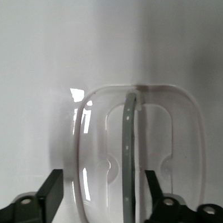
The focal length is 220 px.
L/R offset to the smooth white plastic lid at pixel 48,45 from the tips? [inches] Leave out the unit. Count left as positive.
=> 1.6
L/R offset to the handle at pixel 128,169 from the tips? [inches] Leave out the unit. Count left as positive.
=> -0.7
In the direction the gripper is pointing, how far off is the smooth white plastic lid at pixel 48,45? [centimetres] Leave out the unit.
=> 0.7
